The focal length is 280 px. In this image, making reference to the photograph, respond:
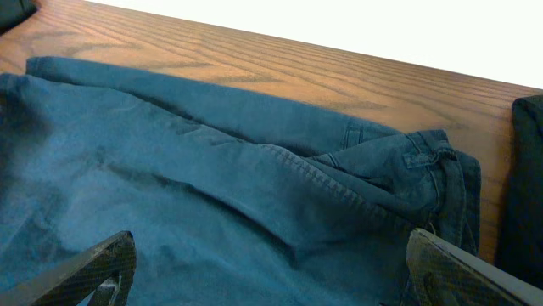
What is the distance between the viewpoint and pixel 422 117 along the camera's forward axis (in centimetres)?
26.4

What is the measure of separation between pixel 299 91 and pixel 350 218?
14.6cm

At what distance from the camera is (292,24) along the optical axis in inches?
12.26

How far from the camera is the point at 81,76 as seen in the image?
1.089ft

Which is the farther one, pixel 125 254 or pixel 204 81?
pixel 204 81

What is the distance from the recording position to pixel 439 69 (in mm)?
287

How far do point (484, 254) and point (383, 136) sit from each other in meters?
0.118

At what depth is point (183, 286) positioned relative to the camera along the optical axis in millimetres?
214

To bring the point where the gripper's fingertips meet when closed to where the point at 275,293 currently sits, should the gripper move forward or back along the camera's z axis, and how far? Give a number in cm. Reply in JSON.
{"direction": "forward", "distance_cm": 11.0}

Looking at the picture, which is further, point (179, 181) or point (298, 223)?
point (179, 181)

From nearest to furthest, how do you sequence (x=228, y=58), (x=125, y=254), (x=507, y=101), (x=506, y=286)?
(x=506, y=286) < (x=125, y=254) < (x=507, y=101) < (x=228, y=58)

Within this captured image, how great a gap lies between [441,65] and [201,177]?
26.7cm

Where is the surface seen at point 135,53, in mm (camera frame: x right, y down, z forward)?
(-173, -128, 354)

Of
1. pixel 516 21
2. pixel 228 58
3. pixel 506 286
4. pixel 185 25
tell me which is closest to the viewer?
pixel 506 286

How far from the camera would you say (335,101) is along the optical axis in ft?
0.933

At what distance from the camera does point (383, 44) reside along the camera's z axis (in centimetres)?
28.8

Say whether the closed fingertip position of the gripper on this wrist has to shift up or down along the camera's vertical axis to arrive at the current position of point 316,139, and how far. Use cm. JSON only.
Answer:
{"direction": "up", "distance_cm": 4.6}

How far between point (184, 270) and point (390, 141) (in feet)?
0.661

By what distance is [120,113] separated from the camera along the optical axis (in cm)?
29.2

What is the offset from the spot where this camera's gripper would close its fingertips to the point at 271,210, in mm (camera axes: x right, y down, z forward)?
(2, 13, 133)

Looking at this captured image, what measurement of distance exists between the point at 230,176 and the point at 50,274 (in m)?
0.182

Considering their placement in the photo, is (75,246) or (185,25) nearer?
(75,246)

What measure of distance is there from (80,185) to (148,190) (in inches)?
2.80

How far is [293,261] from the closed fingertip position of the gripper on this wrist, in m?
0.129

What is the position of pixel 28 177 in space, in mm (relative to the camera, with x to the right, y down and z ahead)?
(-244, 26, 277)

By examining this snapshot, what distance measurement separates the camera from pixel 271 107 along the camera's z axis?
289 millimetres

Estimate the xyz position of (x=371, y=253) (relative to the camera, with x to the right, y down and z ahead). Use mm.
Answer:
(78, 77, 208)
